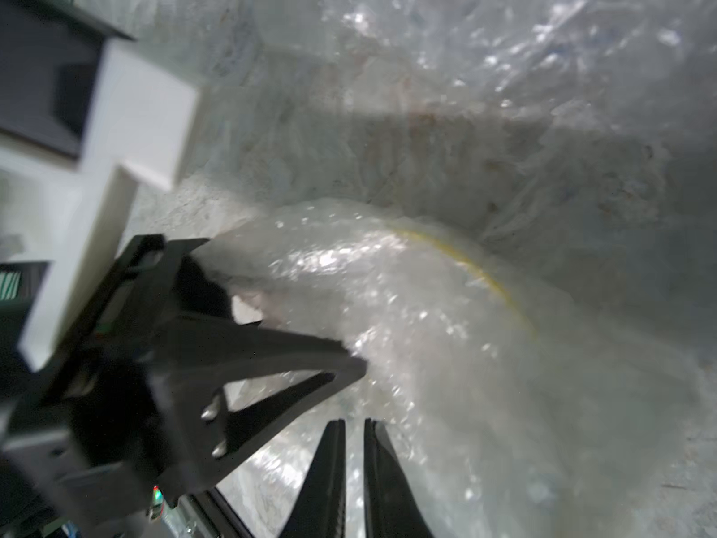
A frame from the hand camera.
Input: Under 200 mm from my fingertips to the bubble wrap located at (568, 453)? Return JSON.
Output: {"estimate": true}
